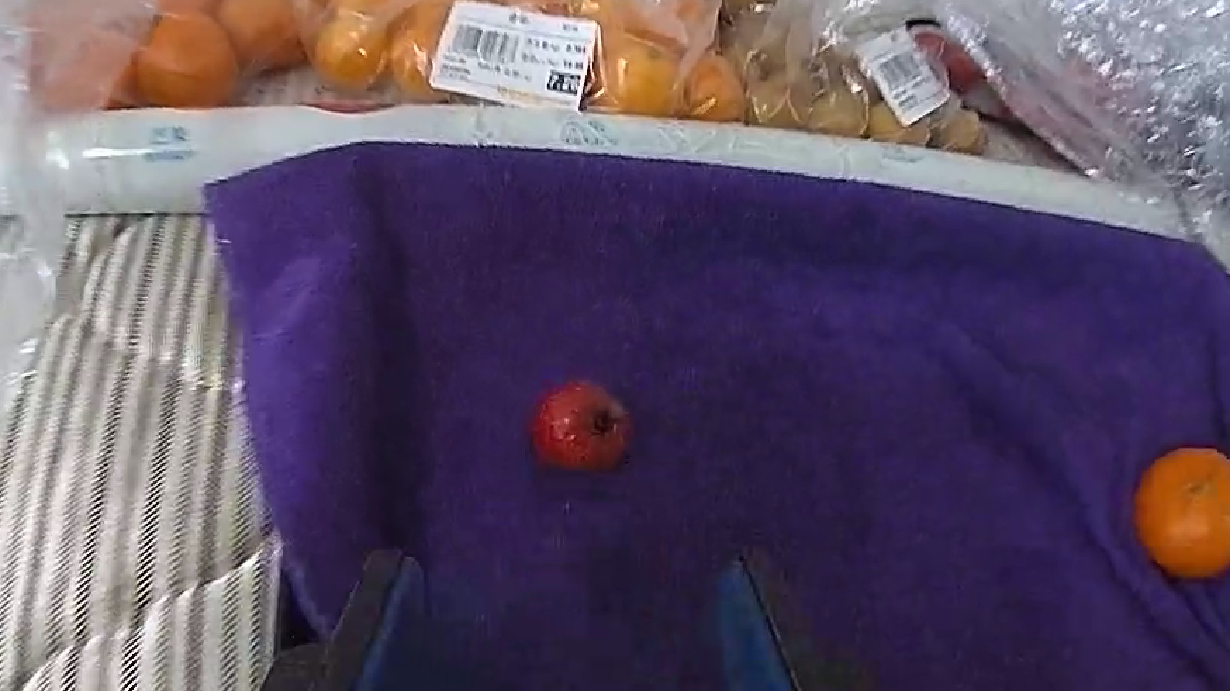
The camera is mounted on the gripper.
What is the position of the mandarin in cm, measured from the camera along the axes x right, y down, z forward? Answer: (18.4, 4.7, 20.6)
